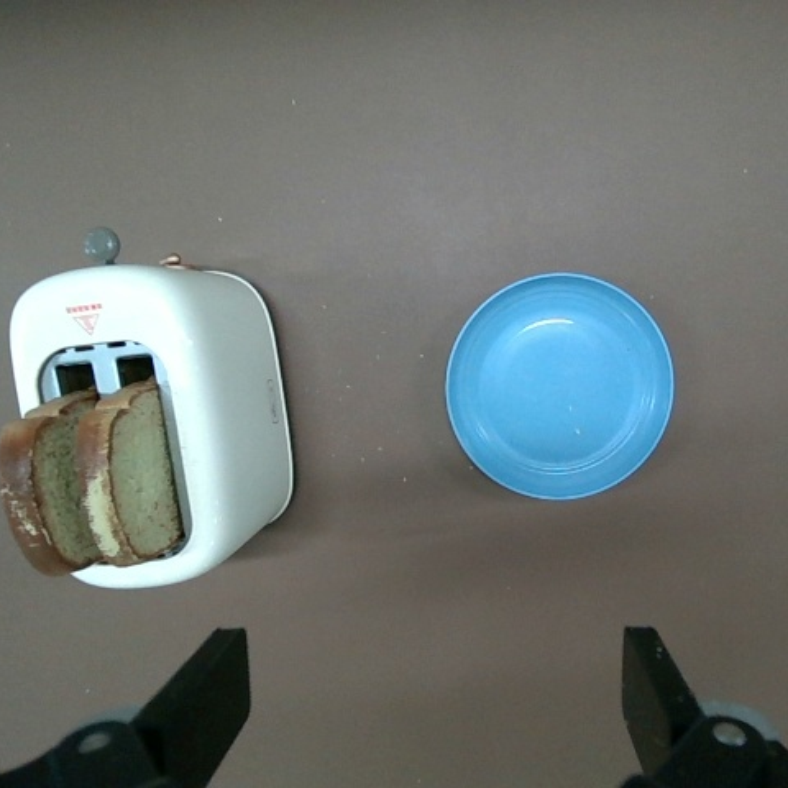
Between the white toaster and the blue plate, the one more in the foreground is the white toaster.
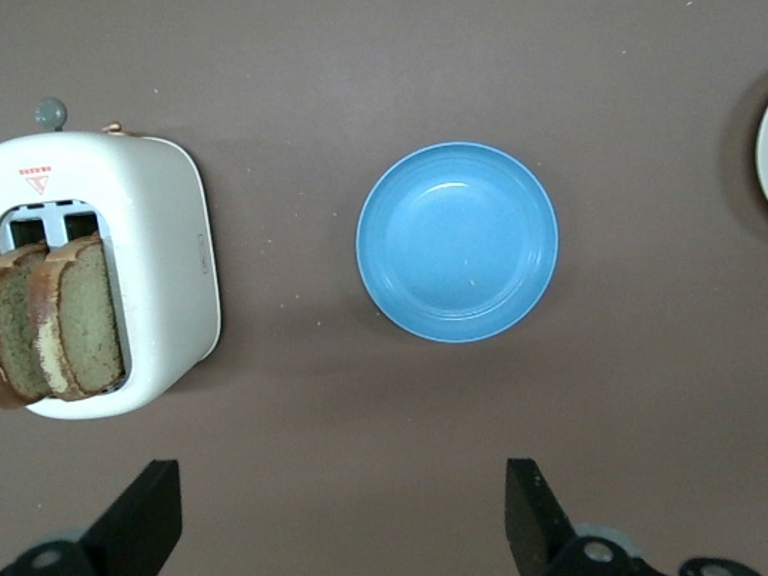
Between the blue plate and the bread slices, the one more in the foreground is the bread slices.
